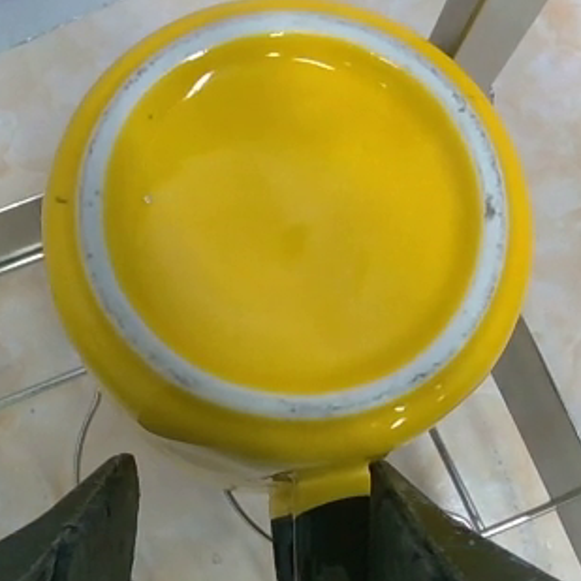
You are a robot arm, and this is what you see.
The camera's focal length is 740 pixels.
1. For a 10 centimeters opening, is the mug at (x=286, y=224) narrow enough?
Yes.
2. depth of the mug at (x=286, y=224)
It's 126 millimeters away.
